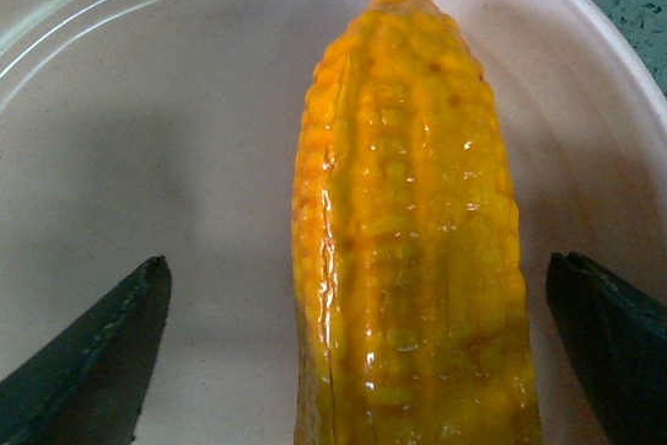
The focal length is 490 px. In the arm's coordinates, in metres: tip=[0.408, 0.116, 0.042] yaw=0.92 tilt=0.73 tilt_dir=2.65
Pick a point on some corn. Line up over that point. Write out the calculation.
Corn: at (408, 225)
Where the gripper would land: (342, 266)
Error right in the image ≈ 0.012 m
Error up in the image ≈ 0.007 m
Image right, in the arm's axes = (cos(yaw), sin(yaw)) = (cos(0.92), sin(0.92)) = (0.606, 0.796)
Image up, in the arm's axes = (-sin(yaw), cos(yaw)) = (-0.796, 0.606)
Move = error right × image right + error up × image up = 0.012 × (0.606, 0.796) + 0.007 × (-0.796, 0.606) = (0.002, 0.014) m
New position = tip + move = (0.408, 0.116) + (0.002, 0.014) = (0.410, 0.130) m
Distance to move = √(0.002² + 0.014²) = 0.014 m
Lined up already (within 0.02 m)? 0.014 < 0.02, so yes
